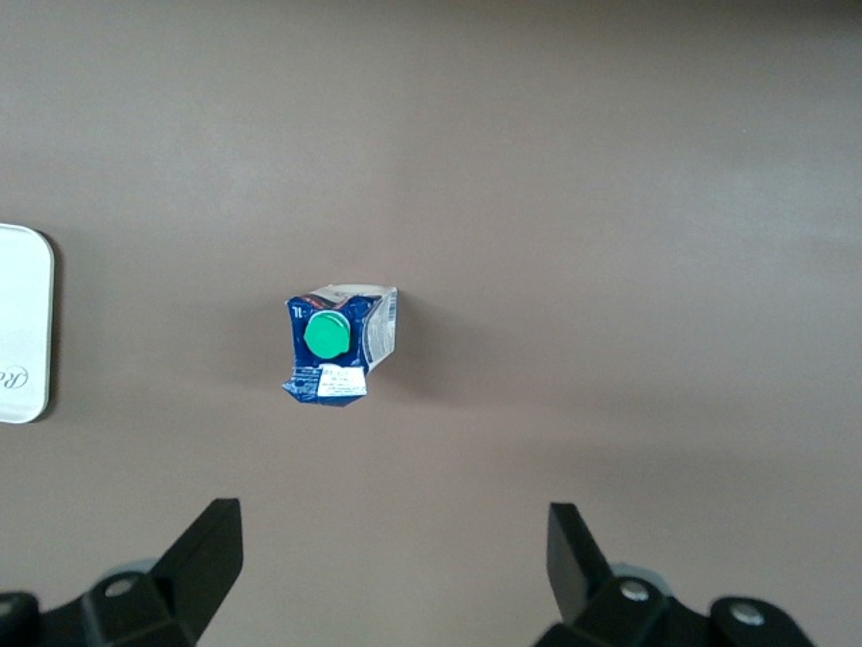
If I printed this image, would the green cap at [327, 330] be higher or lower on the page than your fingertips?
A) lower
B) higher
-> B
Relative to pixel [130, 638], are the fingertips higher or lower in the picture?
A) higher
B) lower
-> A
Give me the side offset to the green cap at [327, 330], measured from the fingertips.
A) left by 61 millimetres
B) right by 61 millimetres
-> A
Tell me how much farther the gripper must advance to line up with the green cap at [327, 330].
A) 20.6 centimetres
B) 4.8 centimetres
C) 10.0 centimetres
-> A
